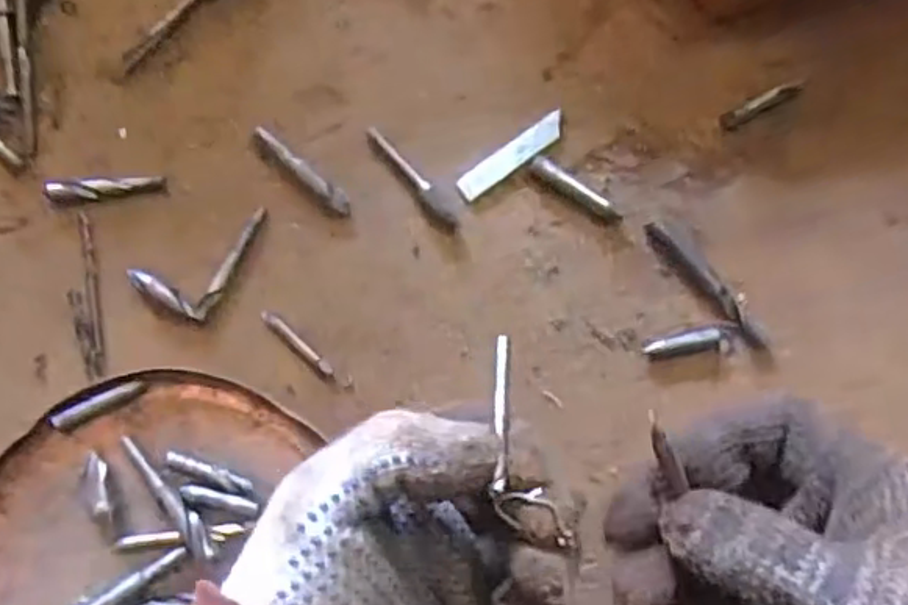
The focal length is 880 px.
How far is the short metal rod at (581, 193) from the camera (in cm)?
43.6
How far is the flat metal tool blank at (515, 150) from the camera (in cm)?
43.5
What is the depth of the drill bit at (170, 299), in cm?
43.4
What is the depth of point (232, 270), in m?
0.437
